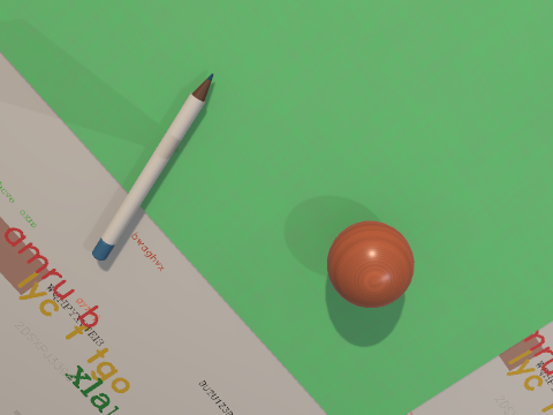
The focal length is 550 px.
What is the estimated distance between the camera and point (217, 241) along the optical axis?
27.5 centimetres

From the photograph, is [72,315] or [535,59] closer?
[535,59]

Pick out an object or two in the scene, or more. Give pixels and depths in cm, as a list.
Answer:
- pen (152, 170): 25.9 cm
- ball (370, 264): 23.2 cm

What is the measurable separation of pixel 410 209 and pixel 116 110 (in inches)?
5.73

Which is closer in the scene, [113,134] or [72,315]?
[113,134]

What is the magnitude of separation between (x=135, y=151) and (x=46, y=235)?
2.53 inches

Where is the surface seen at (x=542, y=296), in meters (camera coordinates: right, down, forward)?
(0.134, 0.045, 0.273)

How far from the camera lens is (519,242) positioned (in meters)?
0.265

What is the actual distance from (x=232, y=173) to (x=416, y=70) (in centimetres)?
9.7

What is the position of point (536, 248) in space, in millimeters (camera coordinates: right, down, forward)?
(128, 20, 266)

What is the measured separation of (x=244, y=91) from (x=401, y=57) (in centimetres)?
7.2

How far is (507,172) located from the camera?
0.256 m

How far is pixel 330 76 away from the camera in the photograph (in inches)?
9.80

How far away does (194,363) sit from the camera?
0.297 meters

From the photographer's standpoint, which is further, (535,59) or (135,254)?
(135,254)

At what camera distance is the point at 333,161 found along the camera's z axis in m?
0.260

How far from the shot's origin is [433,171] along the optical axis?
0.258 meters

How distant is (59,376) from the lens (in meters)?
0.303
